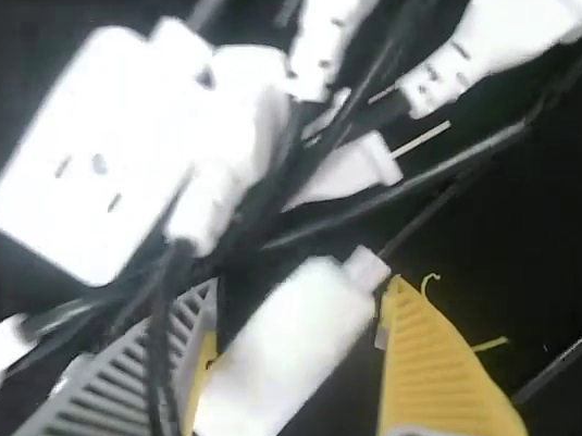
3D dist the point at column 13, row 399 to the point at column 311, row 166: 10.8 centimeters
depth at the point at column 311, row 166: 10.2 centimeters
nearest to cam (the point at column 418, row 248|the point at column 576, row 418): the point at column 418, row 248
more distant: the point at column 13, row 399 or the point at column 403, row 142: the point at column 13, row 399
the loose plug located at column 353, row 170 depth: 10.2 centimeters
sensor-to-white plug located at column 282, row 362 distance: 10.4 centimeters
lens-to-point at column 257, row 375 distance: 10.6 centimeters
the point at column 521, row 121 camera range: 11.1 centimeters
